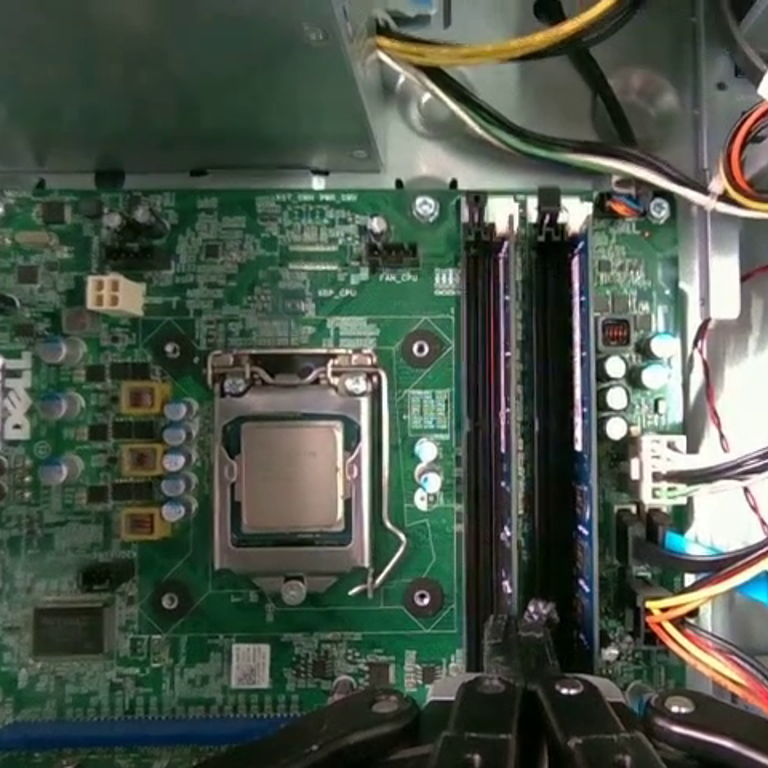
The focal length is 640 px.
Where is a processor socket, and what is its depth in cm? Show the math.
Position in the image: (290, 476)
Edge pixels: (290, 421), (290, 533)
Size in pixels = 533 − 421 = 112 px
Actual size ≈ 3.3 cm
Depth = focal length × actual size / size in pixels = 640 × 3.3 / 112 = 18.9 cm
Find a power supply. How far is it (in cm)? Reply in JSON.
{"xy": [162, 72], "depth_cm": 14.4}
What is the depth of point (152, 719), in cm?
18.7
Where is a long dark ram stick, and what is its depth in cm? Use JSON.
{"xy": [562, 399], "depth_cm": 18.6}
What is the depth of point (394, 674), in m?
0.190
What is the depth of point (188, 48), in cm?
13.5
